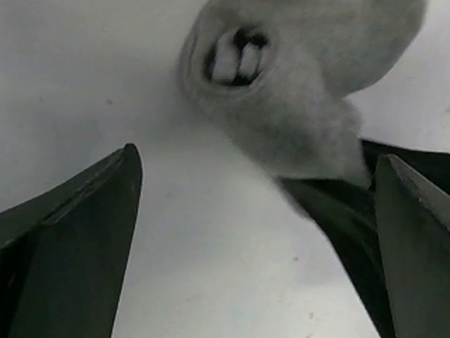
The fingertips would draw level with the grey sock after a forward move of eight centimetres.
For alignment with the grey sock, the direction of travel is right.
